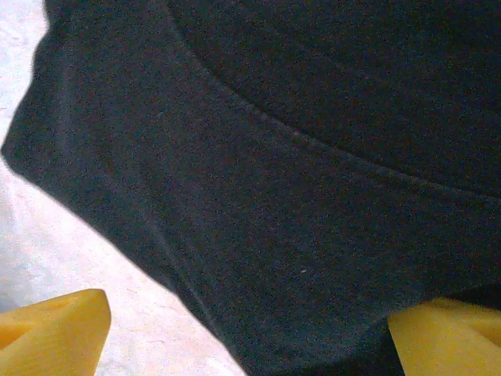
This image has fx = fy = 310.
For alignment with the fabric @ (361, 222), would you move the gripper left or right? Answer in a sentence. Answer: In the photo, the fabric is found to the right of the gripper.
How far in the gripper's pointing direction does the fabric lie beyond the fingertips? Answer in a sentence. Answer: In the pointing direction, the distance still to close between the jaws and the fabric is 0.8 inches.
